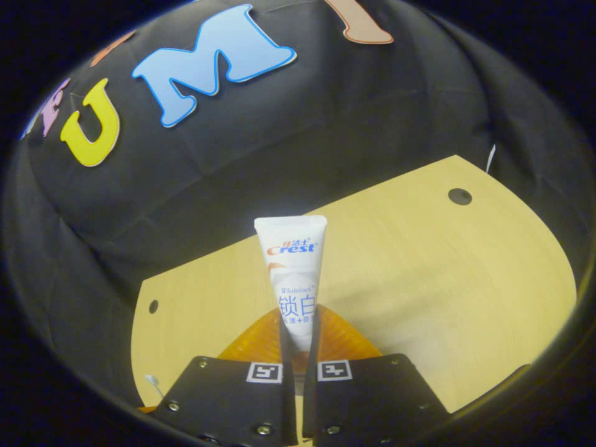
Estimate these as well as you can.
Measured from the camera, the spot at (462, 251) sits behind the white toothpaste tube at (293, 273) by 143 millimeters.
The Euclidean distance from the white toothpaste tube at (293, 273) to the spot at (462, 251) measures 317 millimeters.
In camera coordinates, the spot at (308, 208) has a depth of 510 millimeters.
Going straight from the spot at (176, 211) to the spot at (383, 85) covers 659 millimeters.
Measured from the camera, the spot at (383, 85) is 329 millimeters away.
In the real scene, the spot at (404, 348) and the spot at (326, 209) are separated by 360 millimeters, point to point.
